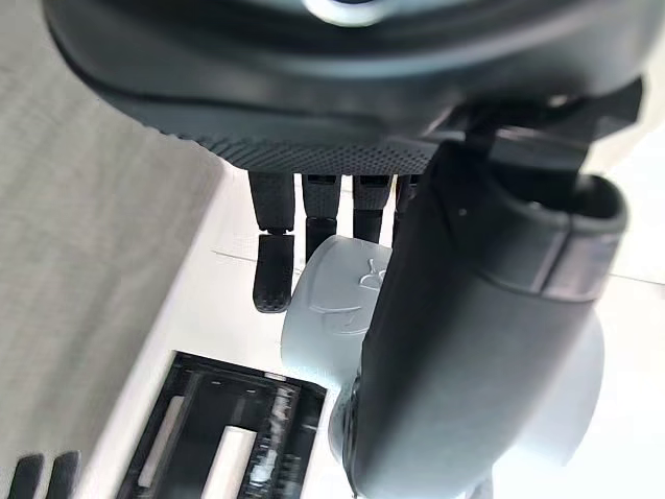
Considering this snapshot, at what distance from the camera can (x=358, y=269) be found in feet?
0.42

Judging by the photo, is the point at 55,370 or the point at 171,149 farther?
the point at 171,149

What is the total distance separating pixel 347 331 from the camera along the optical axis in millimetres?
115

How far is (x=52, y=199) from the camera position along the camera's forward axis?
0.83 meters

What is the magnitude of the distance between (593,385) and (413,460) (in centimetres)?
11.4

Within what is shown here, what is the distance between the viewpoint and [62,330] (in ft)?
3.02

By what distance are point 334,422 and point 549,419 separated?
0.10 meters

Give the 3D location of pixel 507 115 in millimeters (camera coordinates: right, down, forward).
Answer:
(26, -20, 45)

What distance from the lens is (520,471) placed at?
0.12 meters

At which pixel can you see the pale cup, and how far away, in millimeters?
[328,313], 120 millimeters

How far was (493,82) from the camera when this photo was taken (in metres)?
0.04

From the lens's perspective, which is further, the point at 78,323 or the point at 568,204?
the point at 78,323

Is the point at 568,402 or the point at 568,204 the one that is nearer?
the point at 568,204

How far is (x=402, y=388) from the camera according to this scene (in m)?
0.06

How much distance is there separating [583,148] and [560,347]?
0.03m

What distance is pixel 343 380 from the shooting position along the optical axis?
0.368 ft

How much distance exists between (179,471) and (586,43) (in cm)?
104.1

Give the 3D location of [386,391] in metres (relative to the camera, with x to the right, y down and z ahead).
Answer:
(0.011, 0.028, 0.059)
